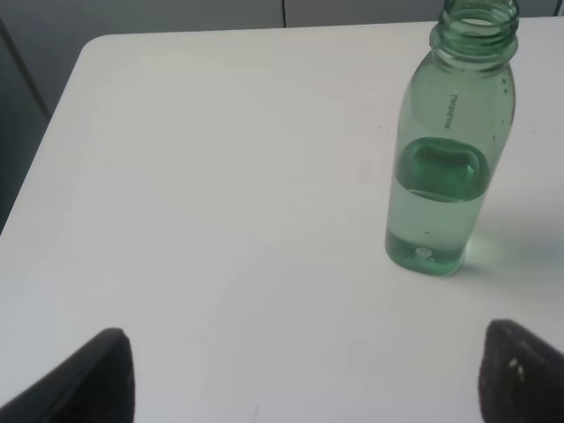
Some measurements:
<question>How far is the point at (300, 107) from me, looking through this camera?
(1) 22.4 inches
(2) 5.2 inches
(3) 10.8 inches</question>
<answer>1</answer>
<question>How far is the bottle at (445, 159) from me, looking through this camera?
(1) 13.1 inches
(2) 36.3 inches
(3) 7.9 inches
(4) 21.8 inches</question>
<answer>1</answer>
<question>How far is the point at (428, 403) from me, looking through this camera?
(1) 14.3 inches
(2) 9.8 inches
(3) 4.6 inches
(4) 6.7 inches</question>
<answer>1</answer>
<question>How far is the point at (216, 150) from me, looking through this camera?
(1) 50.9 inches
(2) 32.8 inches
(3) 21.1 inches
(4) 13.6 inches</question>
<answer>3</answer>
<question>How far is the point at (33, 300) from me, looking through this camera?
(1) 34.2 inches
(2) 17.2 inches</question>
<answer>2</answer>
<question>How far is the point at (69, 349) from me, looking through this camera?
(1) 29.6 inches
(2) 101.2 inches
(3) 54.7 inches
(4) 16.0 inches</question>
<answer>4</answer>
